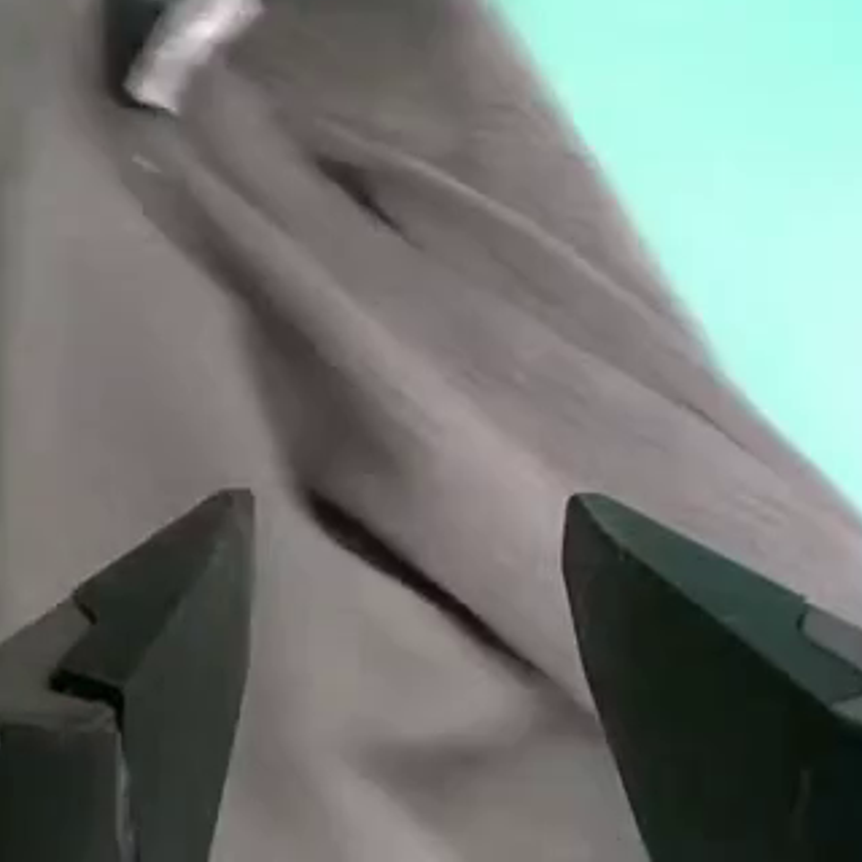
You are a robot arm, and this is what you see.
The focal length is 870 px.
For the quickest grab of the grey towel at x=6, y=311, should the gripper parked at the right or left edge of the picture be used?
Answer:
left
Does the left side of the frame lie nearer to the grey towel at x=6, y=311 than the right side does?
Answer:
yes
